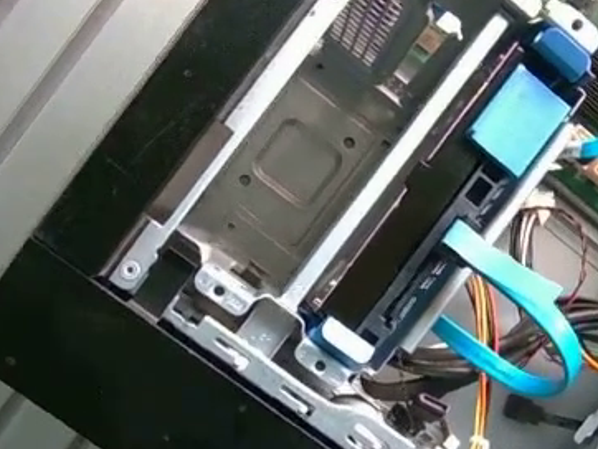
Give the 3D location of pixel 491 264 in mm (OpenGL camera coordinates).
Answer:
(54, -11, -179)

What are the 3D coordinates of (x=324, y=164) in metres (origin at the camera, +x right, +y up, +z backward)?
(0.014, 0.031, -0.343)

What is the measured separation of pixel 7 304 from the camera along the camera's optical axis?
0.168m

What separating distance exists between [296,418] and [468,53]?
11.7 centimetres

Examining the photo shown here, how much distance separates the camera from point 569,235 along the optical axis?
34.3 cm

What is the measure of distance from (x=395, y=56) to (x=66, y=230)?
6.91 inches

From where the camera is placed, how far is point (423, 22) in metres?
0.243

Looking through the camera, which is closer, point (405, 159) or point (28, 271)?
point (28, 271)

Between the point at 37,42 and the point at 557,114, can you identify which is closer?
the point at 557,114

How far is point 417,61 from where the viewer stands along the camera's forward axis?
27.8 cm

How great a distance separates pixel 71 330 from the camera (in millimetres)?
168

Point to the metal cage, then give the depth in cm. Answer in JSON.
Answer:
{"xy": [293, 165], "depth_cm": 34.2}

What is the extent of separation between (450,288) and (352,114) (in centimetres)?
16.7

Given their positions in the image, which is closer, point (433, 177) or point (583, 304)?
point (433, 177)

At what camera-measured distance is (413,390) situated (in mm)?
274

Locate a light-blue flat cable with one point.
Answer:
[522,299]

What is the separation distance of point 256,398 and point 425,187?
3.09 inches

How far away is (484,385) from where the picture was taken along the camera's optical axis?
0.270 metres

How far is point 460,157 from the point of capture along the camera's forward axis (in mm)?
194
